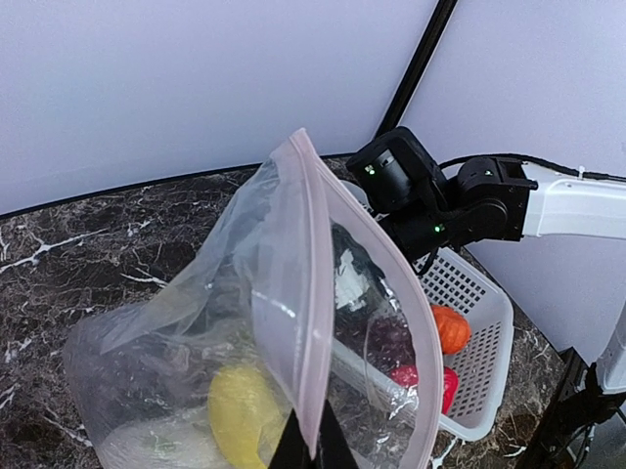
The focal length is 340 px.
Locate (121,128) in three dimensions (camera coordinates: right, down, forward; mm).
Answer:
(-290, -170, 460)

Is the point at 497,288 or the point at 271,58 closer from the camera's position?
the point at 497,288

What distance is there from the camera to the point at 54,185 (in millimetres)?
438

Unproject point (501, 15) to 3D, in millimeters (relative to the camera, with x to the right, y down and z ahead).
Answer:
(433, -486, 539)

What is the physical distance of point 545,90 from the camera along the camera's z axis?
52.3 centimetres

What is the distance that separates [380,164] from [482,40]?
23.32 inches

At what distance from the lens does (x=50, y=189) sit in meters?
0.437

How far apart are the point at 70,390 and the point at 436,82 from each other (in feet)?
2.987

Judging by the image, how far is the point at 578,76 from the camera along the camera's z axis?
456mm

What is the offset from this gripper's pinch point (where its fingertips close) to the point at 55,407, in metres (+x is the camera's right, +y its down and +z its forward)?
(-0.267, 0.129, 0.162)

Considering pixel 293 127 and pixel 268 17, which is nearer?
pixel 268 17

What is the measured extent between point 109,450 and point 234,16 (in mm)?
586

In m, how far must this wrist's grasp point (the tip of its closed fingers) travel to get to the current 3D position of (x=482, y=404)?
0.326

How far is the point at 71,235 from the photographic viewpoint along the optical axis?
0.409m

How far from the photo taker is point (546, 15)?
461 millimetres

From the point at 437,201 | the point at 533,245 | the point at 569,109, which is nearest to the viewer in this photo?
the point at 437,201

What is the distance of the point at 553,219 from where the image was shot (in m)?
0.248

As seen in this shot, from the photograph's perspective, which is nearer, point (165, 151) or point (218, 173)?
point (165, 151)

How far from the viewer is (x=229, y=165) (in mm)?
655

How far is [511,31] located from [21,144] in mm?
934

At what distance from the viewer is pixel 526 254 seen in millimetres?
643

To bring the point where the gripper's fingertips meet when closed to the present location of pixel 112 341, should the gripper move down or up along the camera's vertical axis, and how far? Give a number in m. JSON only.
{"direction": "down", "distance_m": 0.059}

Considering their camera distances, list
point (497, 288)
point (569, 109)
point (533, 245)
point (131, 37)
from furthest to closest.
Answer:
point (533, 245) → point (569, 109) → point (497, 288) → point (131, 37)

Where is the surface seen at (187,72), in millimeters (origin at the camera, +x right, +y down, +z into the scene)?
(-184, -256, 463)

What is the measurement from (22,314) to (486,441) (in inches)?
25.43

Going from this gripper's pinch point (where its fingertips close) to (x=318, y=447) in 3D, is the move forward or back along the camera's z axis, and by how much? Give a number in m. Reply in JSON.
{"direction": "back", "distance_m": 0.026}

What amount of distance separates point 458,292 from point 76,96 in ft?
2.112
